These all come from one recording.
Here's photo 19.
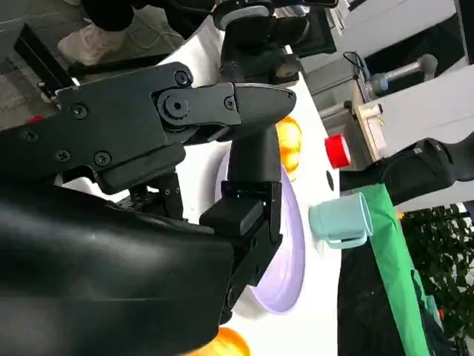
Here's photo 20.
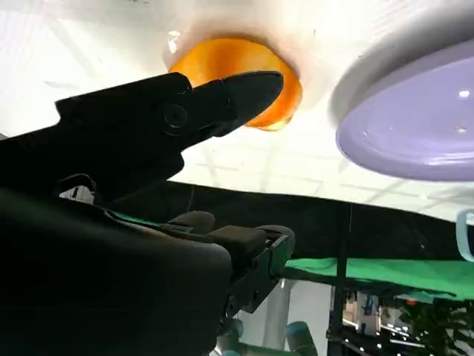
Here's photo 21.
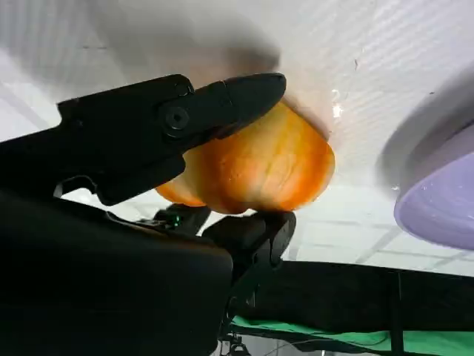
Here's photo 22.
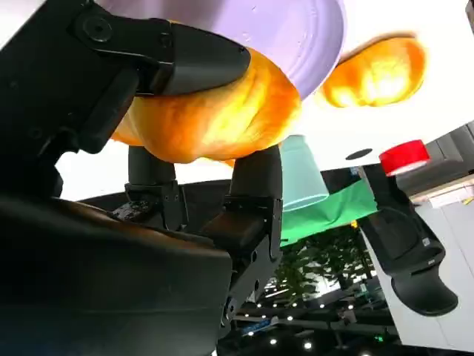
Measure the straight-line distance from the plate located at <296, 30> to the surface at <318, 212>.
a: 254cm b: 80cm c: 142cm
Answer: b
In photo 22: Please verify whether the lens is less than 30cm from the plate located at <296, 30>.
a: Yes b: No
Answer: a
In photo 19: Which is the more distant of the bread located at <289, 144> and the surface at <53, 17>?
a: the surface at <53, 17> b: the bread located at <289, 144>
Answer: a
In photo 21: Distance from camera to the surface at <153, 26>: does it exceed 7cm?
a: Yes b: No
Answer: a
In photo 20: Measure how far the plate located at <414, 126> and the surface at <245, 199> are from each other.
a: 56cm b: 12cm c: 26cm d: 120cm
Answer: a
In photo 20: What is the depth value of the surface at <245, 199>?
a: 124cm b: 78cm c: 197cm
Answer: b
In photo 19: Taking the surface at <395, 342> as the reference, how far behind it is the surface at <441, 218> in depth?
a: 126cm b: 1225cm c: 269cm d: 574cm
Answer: c
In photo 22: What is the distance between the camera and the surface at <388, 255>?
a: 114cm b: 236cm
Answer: a
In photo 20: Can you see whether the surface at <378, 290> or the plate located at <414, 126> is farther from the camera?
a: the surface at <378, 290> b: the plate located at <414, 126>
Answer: a
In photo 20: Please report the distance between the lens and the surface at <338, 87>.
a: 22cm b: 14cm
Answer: a
